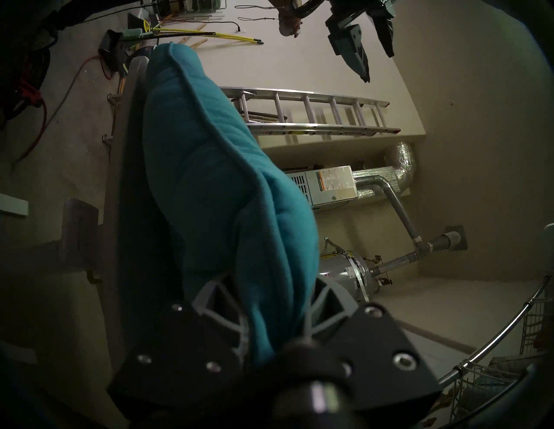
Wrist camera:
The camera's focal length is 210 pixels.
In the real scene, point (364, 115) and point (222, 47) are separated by 1.72 metres, point to point.
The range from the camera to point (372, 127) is 2.01 metres.
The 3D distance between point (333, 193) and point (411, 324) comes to 1.31 metres.
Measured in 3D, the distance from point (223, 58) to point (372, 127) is 1.71 metres.
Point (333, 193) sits 1.98 metres from the camera.
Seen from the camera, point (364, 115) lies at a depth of 2.17 metres.
